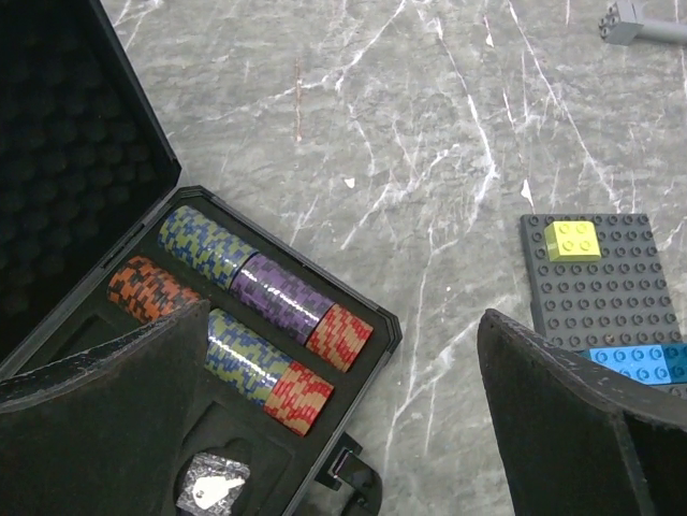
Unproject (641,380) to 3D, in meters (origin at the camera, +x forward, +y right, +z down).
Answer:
(0.365, 0.243, 0.099)

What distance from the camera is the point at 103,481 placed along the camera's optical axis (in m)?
0.091

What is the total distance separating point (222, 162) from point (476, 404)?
31.3cm

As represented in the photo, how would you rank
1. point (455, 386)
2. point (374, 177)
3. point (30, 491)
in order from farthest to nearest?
point (374, 177) → point (455, 386) → point (30, 491)

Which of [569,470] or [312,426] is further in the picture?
[312,426]

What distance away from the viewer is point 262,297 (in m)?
0.330

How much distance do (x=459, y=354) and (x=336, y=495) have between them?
0.494ft

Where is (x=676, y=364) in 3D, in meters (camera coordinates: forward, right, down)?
(0.374, 0.280, 0.090)

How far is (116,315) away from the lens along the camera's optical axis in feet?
1.087

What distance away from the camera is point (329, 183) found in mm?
441

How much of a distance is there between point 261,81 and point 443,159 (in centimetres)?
20.2

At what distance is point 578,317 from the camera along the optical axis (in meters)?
0.394

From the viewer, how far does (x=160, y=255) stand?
1.142ft

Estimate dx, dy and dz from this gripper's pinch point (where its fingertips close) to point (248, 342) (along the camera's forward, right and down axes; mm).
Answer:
(167, -64, 39)

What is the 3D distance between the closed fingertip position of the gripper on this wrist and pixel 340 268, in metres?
0.264

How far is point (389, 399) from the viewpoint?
1.235 ft

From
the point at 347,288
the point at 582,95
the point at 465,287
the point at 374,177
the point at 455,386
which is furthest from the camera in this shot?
the point at 582,95

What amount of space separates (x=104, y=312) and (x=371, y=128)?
0.294 metres

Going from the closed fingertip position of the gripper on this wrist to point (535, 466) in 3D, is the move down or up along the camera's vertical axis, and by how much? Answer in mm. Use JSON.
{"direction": "down", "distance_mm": 27}

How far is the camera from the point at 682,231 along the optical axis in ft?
1.499

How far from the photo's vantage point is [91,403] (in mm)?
87

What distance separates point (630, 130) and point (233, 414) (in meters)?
0.498

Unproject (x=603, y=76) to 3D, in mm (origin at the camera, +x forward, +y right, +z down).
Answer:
(522, 302, -209)

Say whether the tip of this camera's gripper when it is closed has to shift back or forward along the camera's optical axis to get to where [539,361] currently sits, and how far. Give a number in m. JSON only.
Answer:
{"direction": "back", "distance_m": 0.053}

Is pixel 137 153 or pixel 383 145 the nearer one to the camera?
pixel 137 153

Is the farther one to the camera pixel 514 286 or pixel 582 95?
pixel 582 95

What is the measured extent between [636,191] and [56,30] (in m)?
0.508
